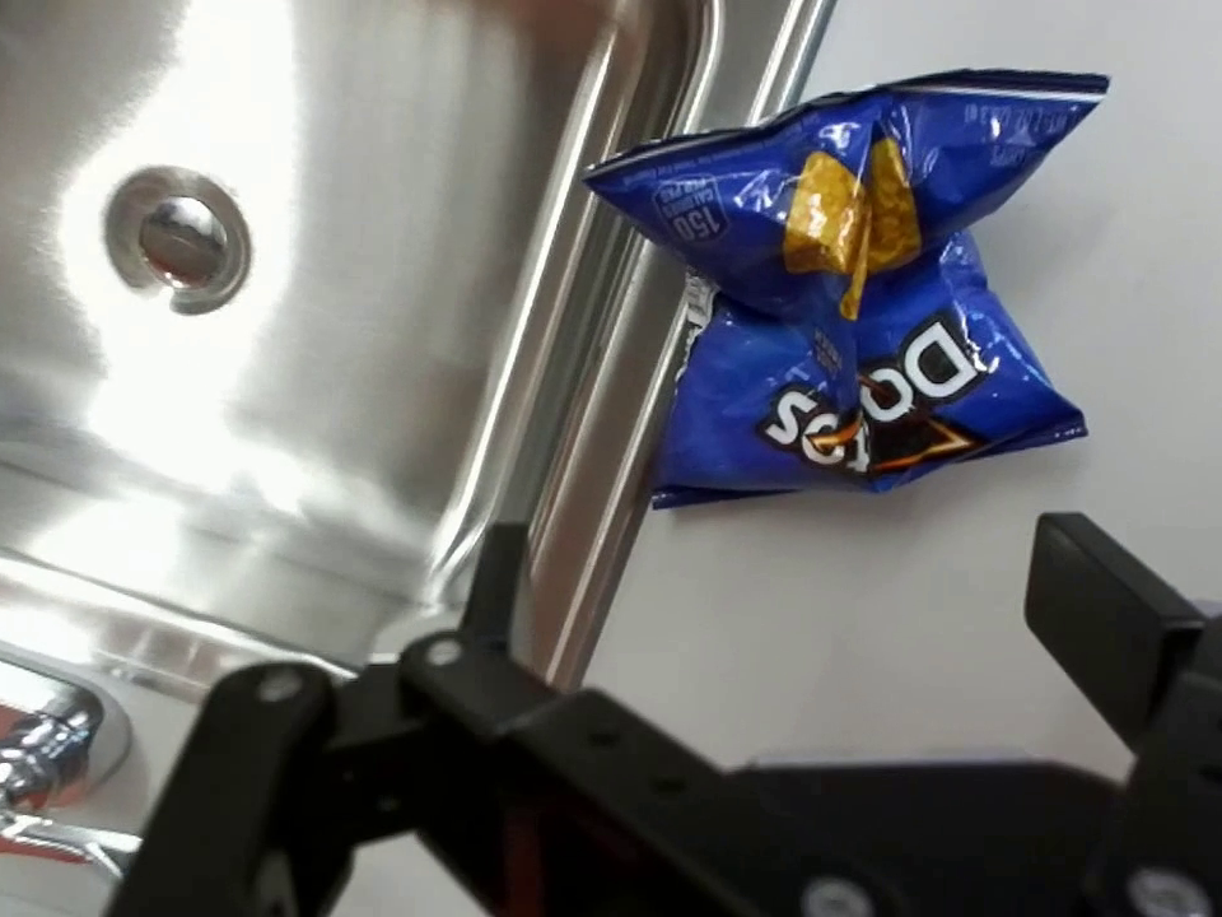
**If a reach ended at the blue packet at (815, 195) instead of the drain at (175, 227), which way must the arm go to fix it, left or right?**
Left

**Which side of the blue packet at (815, 195), left or right as the camera sees it, would you poke so that it slides closer to the drain?**
Right

**Of the statements the drain is nearer or the blue packet at (815, 195) is nearer, regarding closeness to the lens, which one is an error?**
The drain is nearer

**Should a person facing the camera turn right to look at the sink basin at (232, 316)?**
Yes

